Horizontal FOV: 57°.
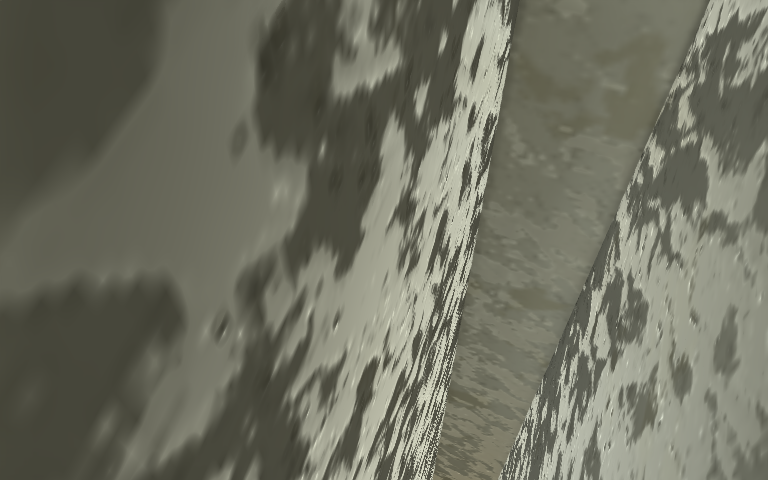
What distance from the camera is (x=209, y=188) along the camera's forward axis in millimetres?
113

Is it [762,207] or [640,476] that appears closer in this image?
[762,207]

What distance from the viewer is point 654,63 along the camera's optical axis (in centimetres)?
63.4

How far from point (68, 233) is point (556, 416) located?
2.790ft

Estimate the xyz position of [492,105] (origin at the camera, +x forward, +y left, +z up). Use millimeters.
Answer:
(628, -96, 119)

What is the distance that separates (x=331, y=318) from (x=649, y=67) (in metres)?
0.521

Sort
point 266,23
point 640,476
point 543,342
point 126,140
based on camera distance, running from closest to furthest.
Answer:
point 126,140, point 266,23, point 640,476, point 543,342

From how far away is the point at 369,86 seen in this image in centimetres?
19.4

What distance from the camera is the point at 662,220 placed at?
53.2 centimetres

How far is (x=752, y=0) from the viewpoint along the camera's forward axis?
433mm

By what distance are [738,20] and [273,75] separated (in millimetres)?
427

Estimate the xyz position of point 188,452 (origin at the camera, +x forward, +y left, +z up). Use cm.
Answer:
(13.3, 3.6, -4.0)

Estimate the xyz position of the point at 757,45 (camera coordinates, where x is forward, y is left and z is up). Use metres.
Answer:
(0.396, -0.208, 0.108)

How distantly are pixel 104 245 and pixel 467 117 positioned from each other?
0.385 m

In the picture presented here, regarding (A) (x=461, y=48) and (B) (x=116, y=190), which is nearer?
(B) (x=116, y=190)

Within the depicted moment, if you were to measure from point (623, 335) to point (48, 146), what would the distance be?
0.551m

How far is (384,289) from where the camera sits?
306mm

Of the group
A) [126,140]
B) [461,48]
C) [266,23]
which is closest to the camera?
[126,140]

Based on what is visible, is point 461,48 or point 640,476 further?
point 640,476

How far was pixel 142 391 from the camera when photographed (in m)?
0.108

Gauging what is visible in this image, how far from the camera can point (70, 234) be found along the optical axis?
8.1cm

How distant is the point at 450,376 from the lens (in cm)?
125.8

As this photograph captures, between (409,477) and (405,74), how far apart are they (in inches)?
26.83
